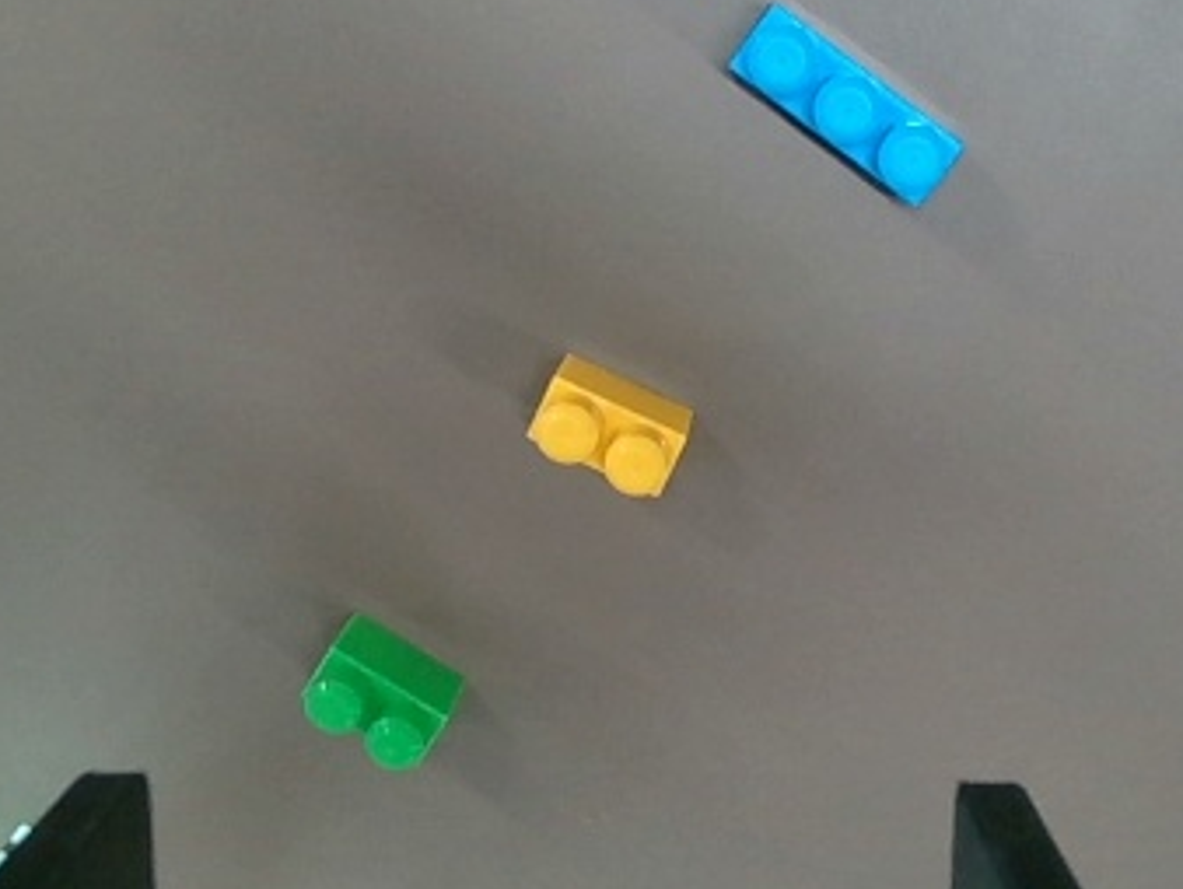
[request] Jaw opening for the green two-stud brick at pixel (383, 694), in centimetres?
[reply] 6.5cm
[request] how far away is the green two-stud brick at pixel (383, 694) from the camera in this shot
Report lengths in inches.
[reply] 24.1in
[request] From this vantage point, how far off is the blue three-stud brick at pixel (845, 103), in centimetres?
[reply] 52.4cm
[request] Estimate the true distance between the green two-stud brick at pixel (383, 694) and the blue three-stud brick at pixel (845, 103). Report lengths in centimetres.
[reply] 33.2cm
